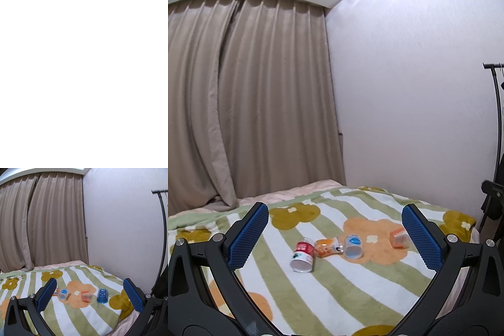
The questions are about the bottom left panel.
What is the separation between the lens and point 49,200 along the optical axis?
3.160ft

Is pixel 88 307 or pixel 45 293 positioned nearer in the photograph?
pixel 45 293

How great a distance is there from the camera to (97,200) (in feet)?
3.158

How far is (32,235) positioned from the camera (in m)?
0.951

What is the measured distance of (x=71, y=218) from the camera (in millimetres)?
1209

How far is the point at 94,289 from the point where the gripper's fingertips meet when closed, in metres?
0.411

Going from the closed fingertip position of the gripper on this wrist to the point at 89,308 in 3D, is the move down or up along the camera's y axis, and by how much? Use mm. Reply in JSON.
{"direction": "down", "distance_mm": 241}

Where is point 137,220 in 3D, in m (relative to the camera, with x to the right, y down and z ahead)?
(0.444, -0.275, 0.529)

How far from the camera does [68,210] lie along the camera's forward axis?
1161 mm

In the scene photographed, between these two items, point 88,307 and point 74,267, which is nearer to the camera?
point 88,307

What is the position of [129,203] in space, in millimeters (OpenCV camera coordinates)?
(413, -461, 554)

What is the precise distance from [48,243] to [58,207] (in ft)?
1.872

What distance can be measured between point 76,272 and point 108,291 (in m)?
0.355

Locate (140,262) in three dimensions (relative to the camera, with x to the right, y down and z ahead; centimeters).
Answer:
(47.8, 8.4, 55.1)

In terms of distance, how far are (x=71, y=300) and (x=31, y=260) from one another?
2.974 feet

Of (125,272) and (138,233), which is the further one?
(125,272)

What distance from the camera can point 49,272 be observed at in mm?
734

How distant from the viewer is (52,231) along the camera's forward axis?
108.5 cm

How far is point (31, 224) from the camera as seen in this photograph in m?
0.902

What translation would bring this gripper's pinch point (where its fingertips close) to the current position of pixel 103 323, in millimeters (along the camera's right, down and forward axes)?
(66, 257, 101)

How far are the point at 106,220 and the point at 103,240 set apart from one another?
0.259 metres

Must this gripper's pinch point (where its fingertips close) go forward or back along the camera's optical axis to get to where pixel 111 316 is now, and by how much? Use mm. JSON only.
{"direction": "forward", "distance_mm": 130}

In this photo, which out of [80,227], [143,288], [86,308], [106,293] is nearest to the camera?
[86,308]

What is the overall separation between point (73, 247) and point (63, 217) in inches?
20.48

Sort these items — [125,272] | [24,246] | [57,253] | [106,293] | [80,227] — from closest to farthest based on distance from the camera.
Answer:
[106,293], [125,272], [24,246], [57,253], [80,227]

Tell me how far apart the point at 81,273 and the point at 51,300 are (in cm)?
36.3

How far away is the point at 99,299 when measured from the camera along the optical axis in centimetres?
36.4
